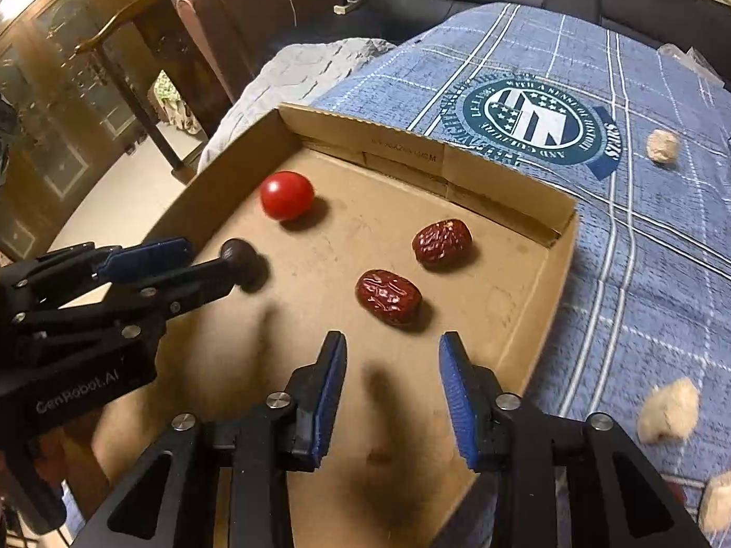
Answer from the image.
Seen from the wrist camera, is moving the shallow cardboard box @ [496, 181] toward the red cherry tomato @ [287, 195] a move to the right or to the left?
left
At a 0.067 metres opening, is the red cherry tomato @ [287, 195] too wide for the gripper fingers? (yes/no)
no
